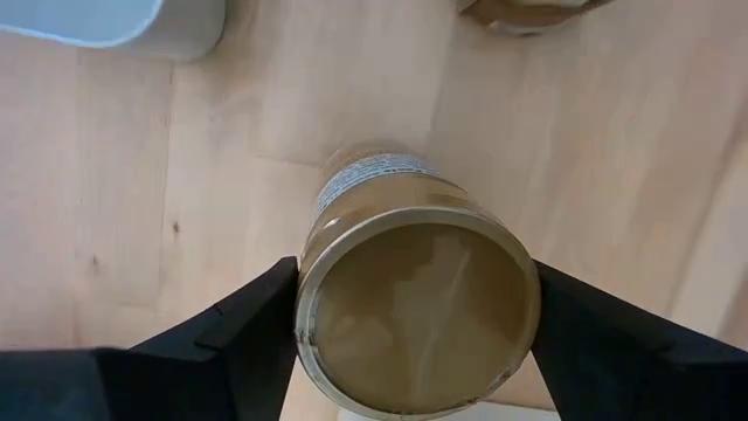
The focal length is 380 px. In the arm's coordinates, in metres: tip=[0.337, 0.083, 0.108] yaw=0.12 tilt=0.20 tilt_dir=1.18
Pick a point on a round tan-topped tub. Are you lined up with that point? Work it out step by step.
Round tan-topped tub: at (416, 310)
Where the gripper would land: (412, 280)
Offset right in the image ~ -0.004 m
Offset up in the image ~ 0.001 m
Image right, in the arm's axes = (cos(yaw), sin(yaw)) = (cos(0.12), sin(0.12)) = (0.993, 0.120)
Image up, in the arm's axes = (-sin(yaw), cos(yaw)) = (-0.120, 0.993)
Move = offset right * image right + offset up * image up = -0.004 * (0.993, 0.120) + 0.001 * (-0.120, 0.993) = (-0.004, 0.001) m
New position = tip + move = (0.337, 0.083) + (-0.004, 0.001) = (0.333, 0.084) m
Distance to move = sqrt((-0.004)**2 + 0.001**2) = 0.004 m
Lined up (within 0.02 m)? 0.004 < 0.02, so yes
